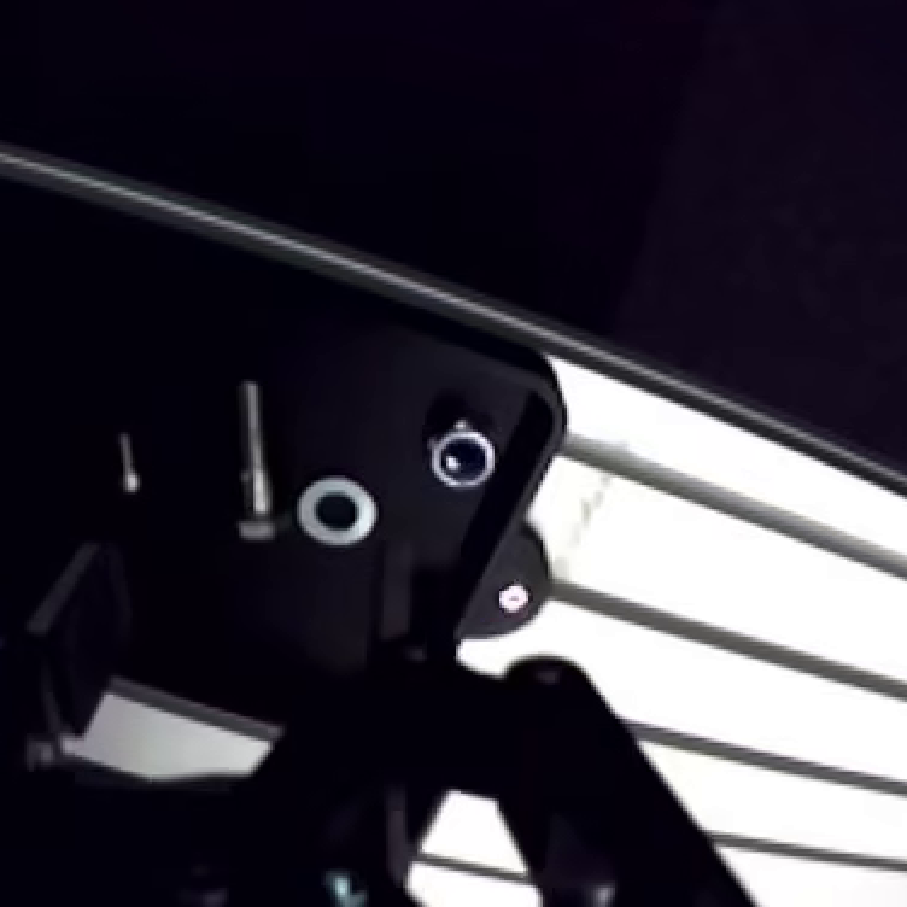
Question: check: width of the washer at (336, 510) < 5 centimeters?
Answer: yes

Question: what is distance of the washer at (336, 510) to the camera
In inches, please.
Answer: 11.1 inches

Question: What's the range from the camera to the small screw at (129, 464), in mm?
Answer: 270 millimeters

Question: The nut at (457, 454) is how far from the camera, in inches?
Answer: 10.4 inches

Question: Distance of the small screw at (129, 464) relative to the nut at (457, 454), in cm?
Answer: 9.8 centimeters

